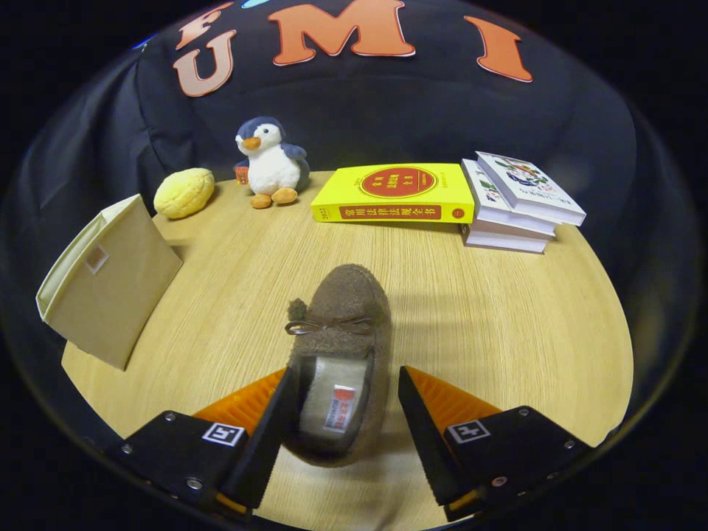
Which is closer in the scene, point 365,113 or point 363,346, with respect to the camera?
point 363,346

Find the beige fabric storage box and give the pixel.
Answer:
[108,283]

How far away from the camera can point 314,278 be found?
1.083 ft

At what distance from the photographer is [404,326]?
0.264 metres

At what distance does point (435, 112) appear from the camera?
0.458 m

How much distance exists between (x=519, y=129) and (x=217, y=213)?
2.625 feet

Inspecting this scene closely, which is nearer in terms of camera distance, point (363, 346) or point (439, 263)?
point (363, 346)

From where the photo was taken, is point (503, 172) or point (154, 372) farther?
point (503, 172)

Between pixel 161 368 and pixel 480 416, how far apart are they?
1.194 feet

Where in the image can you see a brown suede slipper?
(341, 310)

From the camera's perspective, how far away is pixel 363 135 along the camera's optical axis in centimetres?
55.8

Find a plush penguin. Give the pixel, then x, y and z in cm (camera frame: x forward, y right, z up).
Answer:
(270, 163), at (42.6, -16.5, 23.7)

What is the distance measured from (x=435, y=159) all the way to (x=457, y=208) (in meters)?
0.328

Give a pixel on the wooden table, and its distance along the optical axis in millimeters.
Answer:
(518, 332), 235 millimeters

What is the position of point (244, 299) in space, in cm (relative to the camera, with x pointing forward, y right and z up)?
(31.4, -15.4, -5.3)

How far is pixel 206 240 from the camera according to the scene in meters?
0.425

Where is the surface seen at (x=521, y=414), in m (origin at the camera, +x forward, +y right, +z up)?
(0.062, 0.070, -0.069)

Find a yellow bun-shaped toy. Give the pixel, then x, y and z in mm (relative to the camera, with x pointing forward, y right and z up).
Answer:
[184,192], at (451, -403, 206)

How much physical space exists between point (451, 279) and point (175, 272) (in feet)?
1.497

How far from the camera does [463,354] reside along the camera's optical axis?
229 mm

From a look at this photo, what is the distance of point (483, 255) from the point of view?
0.329 m

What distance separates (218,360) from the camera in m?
0.242

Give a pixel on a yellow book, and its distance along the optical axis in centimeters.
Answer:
(396, 192), 37.2 centimeters
